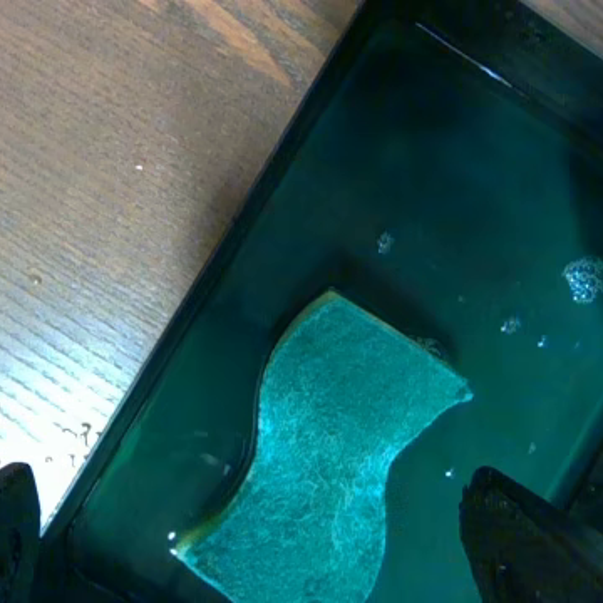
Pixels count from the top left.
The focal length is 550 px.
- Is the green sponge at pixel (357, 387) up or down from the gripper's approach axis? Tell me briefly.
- Move the gripper down.
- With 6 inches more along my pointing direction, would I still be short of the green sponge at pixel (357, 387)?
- nope
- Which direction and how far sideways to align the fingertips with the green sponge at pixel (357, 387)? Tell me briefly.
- Maybe 1.5 inches to the right.
